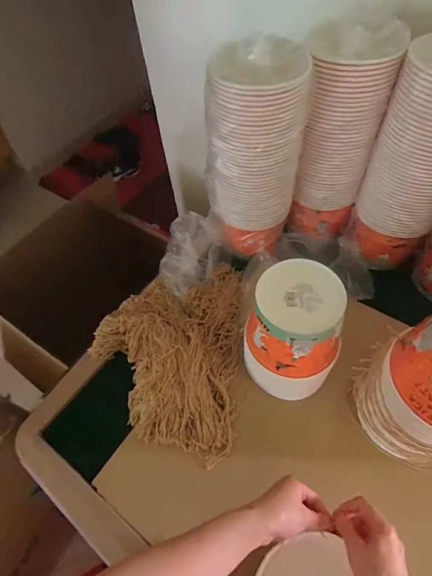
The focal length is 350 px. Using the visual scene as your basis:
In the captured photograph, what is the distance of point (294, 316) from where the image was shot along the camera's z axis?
1.615ft

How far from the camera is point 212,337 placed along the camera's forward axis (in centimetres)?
70.6

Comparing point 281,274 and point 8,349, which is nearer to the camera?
point 281,274

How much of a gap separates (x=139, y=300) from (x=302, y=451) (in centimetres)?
50.6

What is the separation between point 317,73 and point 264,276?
32.7 centimetres

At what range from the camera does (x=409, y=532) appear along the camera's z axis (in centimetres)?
63.0

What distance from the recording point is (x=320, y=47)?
566 mm

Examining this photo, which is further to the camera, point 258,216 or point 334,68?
point 258,216

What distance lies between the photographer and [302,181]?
2.298 ft

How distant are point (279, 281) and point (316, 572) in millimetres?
446

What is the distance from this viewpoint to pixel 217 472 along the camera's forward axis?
2.580 ft

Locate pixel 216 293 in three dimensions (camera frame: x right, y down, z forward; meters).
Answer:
(0.001, 0.012, 0.777)

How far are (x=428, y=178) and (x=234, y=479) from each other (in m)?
0.73

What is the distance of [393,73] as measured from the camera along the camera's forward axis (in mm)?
546

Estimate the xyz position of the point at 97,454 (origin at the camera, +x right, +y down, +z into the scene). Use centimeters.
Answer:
(-25.0, 34.9, 72.5)

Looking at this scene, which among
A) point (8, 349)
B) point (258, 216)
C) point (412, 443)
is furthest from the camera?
point (8, 349)

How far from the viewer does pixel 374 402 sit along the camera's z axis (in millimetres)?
563

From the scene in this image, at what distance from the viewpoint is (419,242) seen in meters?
0.74

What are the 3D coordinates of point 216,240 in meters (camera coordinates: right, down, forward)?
(0.001, -0.114, 0.829)

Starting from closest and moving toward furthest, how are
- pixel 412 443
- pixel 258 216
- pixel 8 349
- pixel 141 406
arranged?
pixel 412 443 < pixel 141 406 < pixel 258 216 < pixel 8 349

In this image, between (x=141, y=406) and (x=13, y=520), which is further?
(x=13, y=520)

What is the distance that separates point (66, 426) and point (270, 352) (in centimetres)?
45.4
